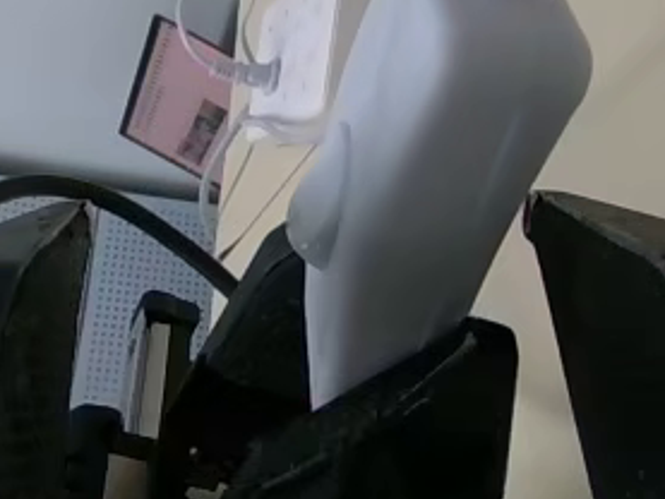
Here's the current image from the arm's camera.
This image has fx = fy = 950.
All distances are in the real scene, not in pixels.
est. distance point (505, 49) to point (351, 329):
31 mm
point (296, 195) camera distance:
99 mm
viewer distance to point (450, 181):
84 mm
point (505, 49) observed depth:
77 mm
